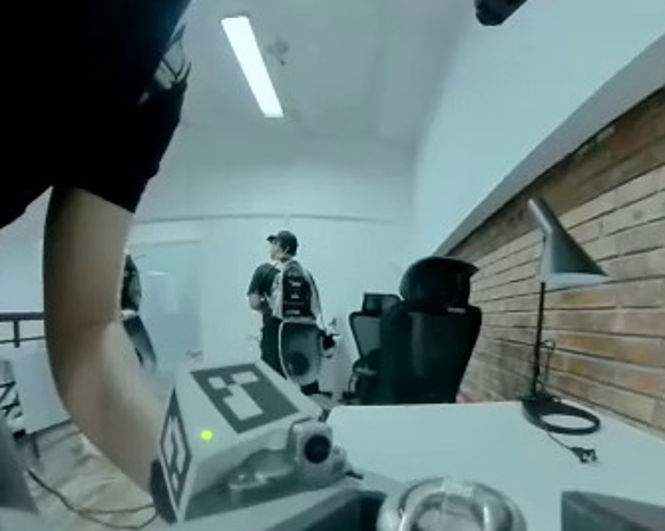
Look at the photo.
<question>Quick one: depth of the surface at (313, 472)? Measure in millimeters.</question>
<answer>Approx. 165 mm</answer>
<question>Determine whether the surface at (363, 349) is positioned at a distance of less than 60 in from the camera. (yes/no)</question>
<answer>No</answer>
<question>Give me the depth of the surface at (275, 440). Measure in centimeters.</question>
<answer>Approx. 16.8 cm</answer>
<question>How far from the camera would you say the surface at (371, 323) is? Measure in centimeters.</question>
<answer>Approx. 226.8 cm</answer>
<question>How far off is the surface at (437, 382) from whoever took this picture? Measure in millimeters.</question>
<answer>Approx. 936 mm</answer>
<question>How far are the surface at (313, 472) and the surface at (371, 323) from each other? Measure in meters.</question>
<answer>Approx. 2.146 m</answer>
